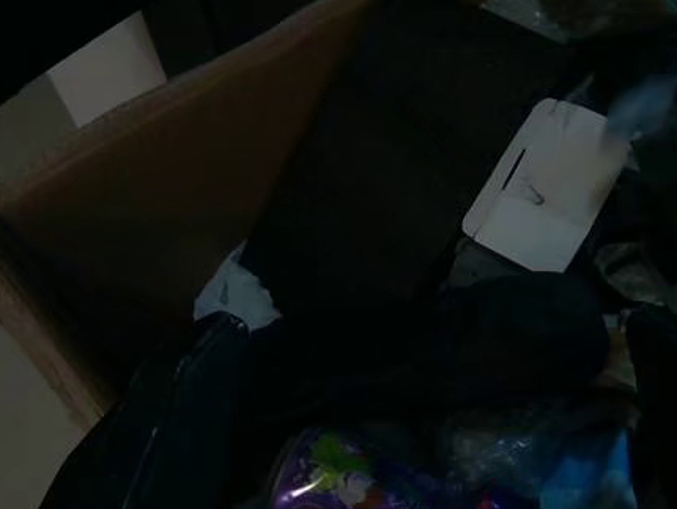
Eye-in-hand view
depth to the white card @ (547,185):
12.9 inches.
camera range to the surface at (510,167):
13.4 inches.
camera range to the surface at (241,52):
15.0 inches.
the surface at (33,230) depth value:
13.3 inches.
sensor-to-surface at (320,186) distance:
16.5 inches.
